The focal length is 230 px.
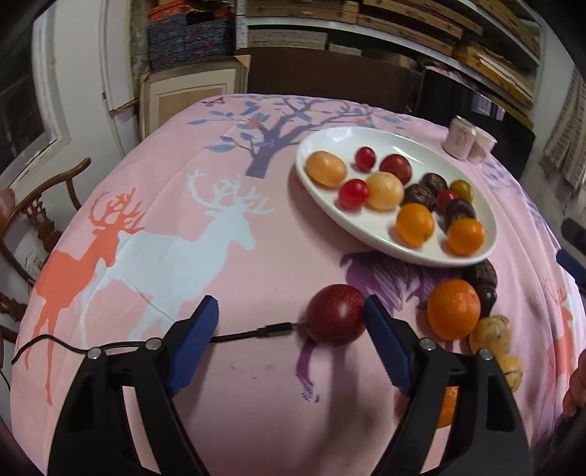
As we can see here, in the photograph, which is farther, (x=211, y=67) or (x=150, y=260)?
(x=211, y=67)

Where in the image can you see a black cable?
(238, 335)

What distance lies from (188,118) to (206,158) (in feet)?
0.68

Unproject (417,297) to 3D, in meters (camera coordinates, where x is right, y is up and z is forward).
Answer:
(0.106, -0.047, 0.162)

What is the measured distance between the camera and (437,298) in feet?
0.43

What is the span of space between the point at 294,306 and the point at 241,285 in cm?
4.1

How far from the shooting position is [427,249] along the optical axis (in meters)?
0.18

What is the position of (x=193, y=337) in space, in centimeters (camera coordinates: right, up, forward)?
(-4.2, -4.2, 8.5)

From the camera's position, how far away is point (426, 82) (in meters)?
0.73

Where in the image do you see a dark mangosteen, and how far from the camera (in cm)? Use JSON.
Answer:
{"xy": [480, 273], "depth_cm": 15.4}

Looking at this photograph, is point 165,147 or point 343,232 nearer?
point 343,232

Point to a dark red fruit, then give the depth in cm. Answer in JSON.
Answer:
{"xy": [335, 314], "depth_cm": 11.8}

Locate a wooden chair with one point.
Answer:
(40, 204)

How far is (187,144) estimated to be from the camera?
0.958ft

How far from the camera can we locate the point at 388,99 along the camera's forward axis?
90.9 centimetres

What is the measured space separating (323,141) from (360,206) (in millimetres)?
121

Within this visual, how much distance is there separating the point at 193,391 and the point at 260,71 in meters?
1.20

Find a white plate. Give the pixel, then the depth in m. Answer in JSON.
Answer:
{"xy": [366, 137], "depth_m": 0.299}

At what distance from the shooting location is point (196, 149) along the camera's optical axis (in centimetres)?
28.3

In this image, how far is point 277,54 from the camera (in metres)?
0.81

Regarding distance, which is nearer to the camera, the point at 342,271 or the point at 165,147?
the point at 342,271

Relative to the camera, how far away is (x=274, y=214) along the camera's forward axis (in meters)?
0.21
